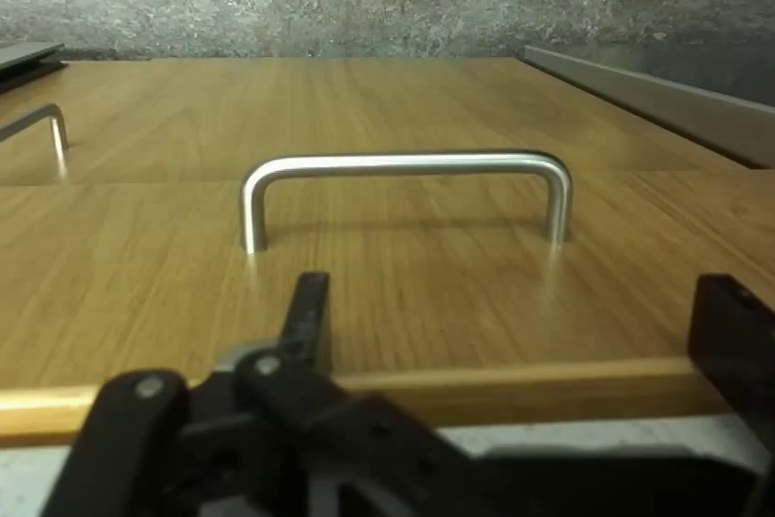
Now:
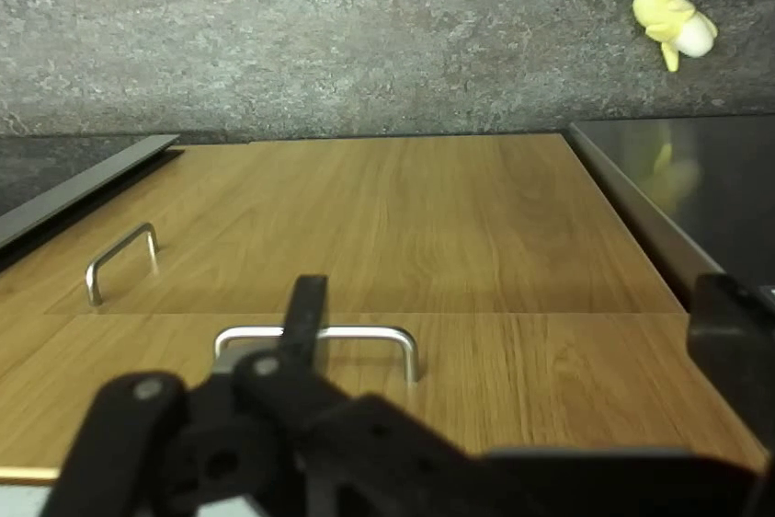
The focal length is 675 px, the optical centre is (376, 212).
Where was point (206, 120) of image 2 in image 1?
[90, 38]
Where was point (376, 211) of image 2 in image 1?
[349, 112]
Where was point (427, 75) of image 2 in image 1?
out of view
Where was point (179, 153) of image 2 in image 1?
[62, 66]
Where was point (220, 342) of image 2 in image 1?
[245, 209]
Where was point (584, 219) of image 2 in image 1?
[602, 117]
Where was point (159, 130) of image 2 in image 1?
[27, 48]
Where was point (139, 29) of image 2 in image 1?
out of view
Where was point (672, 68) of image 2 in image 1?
out of view
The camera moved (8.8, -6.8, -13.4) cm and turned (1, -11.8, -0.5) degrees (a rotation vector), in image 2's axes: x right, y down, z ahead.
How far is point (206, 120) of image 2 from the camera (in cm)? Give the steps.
In image 1: (90, 38)
Lens distortion: small
With the camera's turn undone = (90, 38) rotated by (-1, 11.8, 0.5) degrees = (245, 59)
Disparity in y = 59 - 120 = -61 px
Pixels from centre = 59 - 212 = -153 px
Depth = (focal length * move down - pixels from centre * move ahead) / disparity = (675 * (-6.8) - (-153) * (-13.4)) / (-61) = (-4590 - 2050.2) / (-61) = -6640.2 / (-61) = 108.9 cm
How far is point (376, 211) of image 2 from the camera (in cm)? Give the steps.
In image 1: (349, 112)
Lens distortion: small
With the camera's turn undone = (349, 112) rotated by (-1, 11.8, 0.5) degrees = (490, 123)
Disparity in x = 490 - 376 = 114 px
Pixels from centre = 490 - 376 = 114 px
Depth = (focal length * move right - pixels from centre * move ahead) / disparity = (675 * 8.8 - 114 * (-13.4)) / 114 = (5940 - (-1527.6)) / 114 = 7467.6 / 114 = 65.5 cm
